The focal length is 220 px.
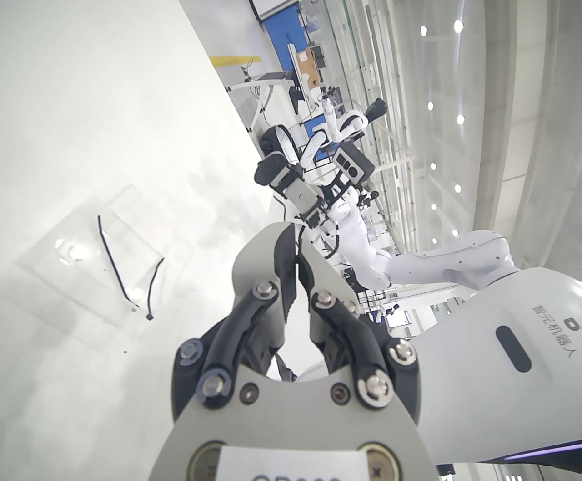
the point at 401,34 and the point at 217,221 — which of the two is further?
the point at 401,34

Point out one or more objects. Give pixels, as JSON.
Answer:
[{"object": "clear bag", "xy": [54, 282]}]

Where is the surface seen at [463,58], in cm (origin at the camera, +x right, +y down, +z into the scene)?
(285.0, -310.9, 339.3)

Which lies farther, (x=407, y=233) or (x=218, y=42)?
(x=407, y=233)

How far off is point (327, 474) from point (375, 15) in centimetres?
641.7

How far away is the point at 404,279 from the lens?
1.941ft

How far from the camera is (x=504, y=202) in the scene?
4.152 m

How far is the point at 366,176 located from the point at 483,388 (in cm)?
37.2

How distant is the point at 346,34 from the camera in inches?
175.58

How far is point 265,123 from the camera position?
9.803 feet

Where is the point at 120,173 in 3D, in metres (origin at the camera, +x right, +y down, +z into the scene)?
(-0.199, -0.076, 0.237)

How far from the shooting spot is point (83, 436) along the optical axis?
0.469 feet

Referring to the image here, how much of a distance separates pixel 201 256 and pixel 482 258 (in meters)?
0.570

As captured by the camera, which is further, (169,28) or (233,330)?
(169,28)

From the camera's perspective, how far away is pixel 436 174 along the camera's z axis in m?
5.325

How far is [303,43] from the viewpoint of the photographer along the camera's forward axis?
4.444 meters

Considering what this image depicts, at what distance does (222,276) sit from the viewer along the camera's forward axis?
1.169 ft

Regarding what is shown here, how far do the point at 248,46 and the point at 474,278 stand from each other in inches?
175.08
